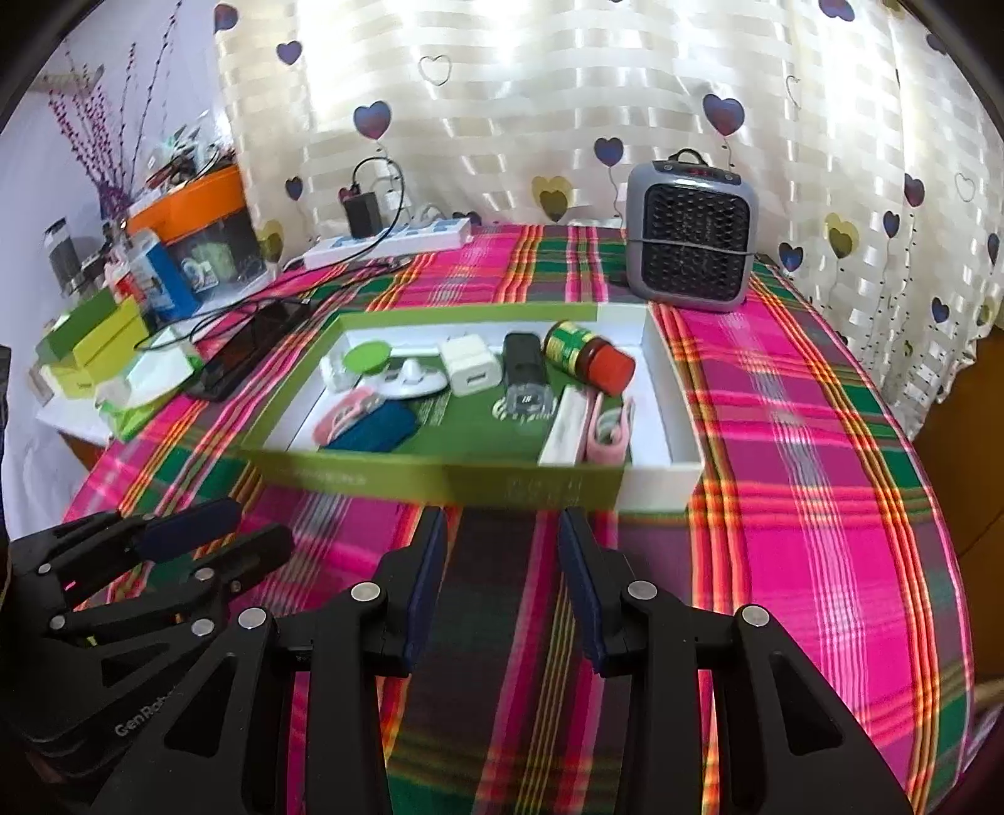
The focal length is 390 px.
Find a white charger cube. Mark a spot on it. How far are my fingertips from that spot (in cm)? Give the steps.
Where the fingertips would meet: pixel (502, 526), depth ≈ 12.9 cm
White charger cube: pixel (472, 366), depth ≈ 23.6 cm
Ahead = object depth − fingertip depth = 23.6 − 12.9 = 10.7 cm
Right of the fingertips ≈ -1.8 cm
Down from the fingertips ≈ -7.0 cm
Straight-line distance = √(ahead² + right² + down²) = √(10.7² + (-1.8)² + (-7.0)²) = 12.9 cm
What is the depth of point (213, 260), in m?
0.459
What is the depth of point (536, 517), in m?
0.180
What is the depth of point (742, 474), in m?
0.181
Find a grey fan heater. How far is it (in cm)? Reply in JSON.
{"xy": [691, 216], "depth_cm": 25.2}
